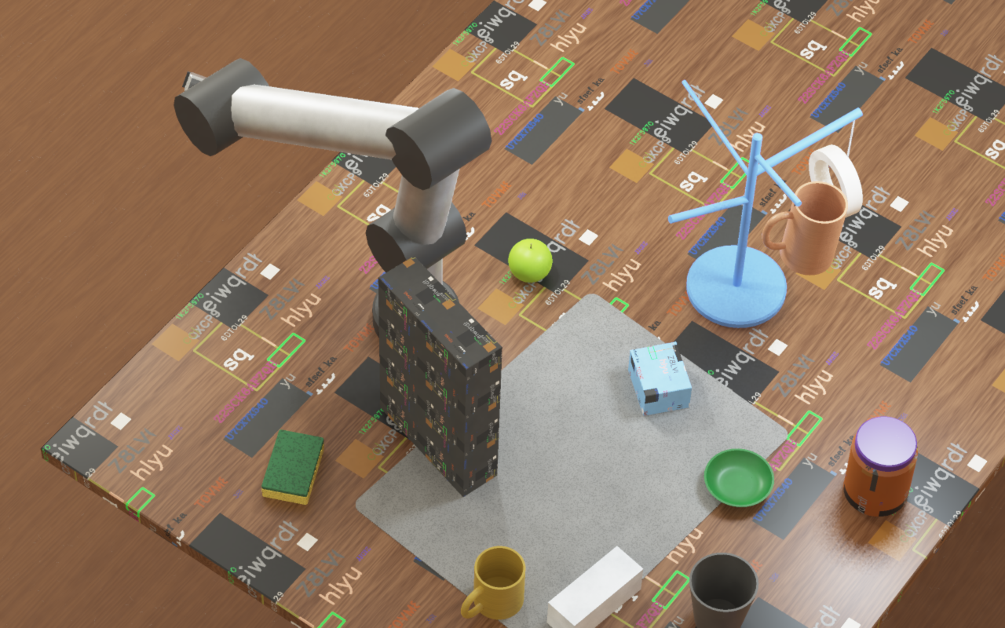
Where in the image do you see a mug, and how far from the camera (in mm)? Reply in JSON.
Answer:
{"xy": [810, 228], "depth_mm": 4037}

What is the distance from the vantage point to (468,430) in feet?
13.06

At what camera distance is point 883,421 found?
4.05 meters

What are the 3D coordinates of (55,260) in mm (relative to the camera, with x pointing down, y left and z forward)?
(-92, 764, 5143)

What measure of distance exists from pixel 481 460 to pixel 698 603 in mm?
368

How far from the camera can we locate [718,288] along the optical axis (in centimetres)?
431.5

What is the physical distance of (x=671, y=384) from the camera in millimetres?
4167

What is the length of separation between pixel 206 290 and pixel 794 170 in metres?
0.89

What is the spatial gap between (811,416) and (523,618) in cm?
52.5

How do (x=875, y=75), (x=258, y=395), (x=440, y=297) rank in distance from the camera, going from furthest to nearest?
(x=875, y=75) > (x=258, y=395) > (x=440, y=297)

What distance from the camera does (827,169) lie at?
14.075ft

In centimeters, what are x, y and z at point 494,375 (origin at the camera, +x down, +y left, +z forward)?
(8.0, 1.1, 392.7)

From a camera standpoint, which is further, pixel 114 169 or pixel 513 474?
pixel 114 169

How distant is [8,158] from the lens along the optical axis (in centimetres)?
527.6

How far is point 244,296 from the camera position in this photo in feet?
14.12

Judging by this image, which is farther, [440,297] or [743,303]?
[743,303]

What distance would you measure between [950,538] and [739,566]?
0.98 m

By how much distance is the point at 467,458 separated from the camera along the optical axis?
4034 mm
